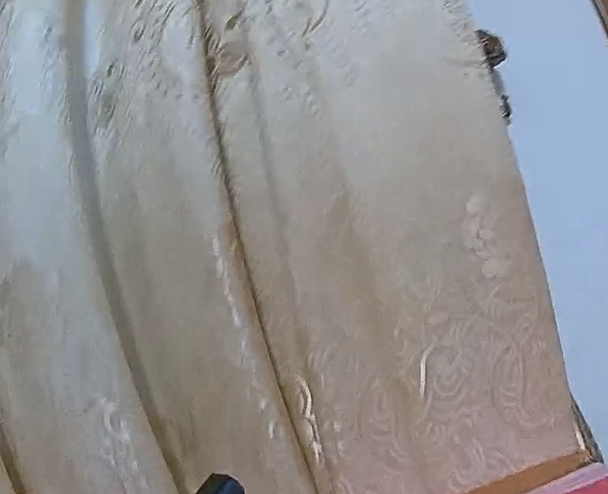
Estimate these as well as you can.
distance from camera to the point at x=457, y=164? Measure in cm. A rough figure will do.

around 39 cm

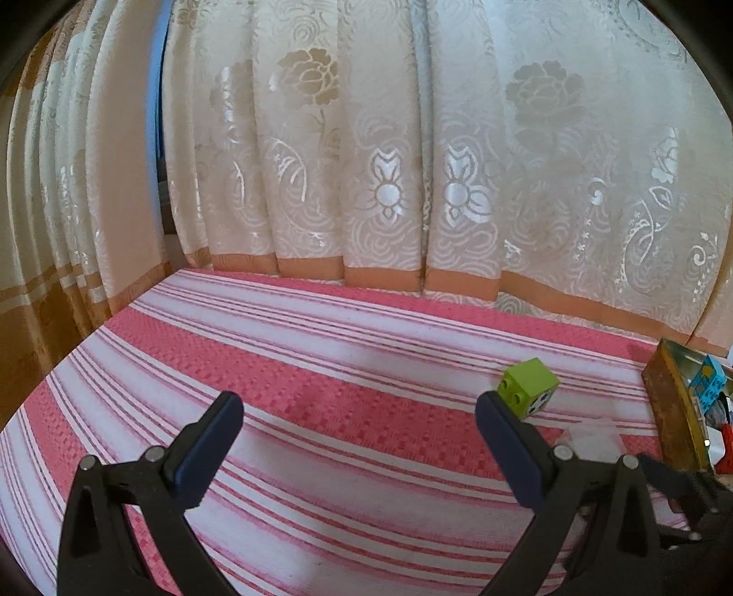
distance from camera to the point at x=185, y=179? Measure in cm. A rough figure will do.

around 32 cm

